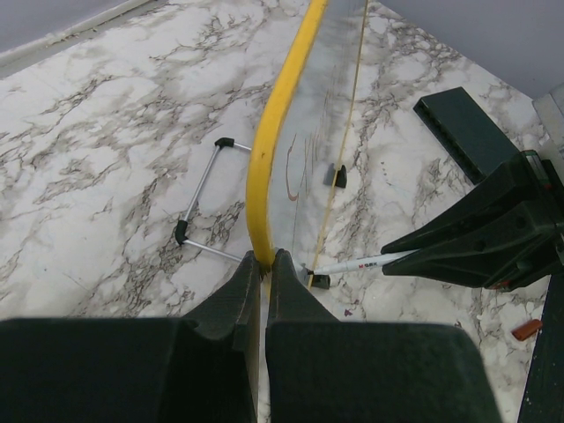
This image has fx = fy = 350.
Prompt: Say which is nearer to the lens: the surface at (511,180) or the surface at (429,44). Answer in a sentence.
Response: Checking the surface at (511,180) against the surface at (429,44), the one with less depth is the surface at (511,180).

Prompt: Determine whether the surface at (361,235) or the surface at (104,316) is closer to the camera. Answer in a sentence.
Response: Of the two, the surface at (361,235) and the surface at (104,316), the one nearest the camera is the surface at (104,316).

Prompt: Of the surface at (63,156) and the surface at (58,46), which lies nearer to the camera? Answer in a sentence.
Response: Out of the surface at (63,156) and the surface at (58,46), closest to the camera is the surface at (63,156).

Prompt: what depth is the surface at (259,31) at
Report lengths in cm. A rough figure will do. Answer in a sentence.
Response: The distance between the lens and the surface at (259,31) is 56cm.

Prompt: What is the direct line distance between the surface at (104,316) and the surface at (63,156)? Report lengths in cm. A rough figure will do. Answer in a sentence.
Response: The surface at (104,316) and the surface at (63,156) are 19cm apart.

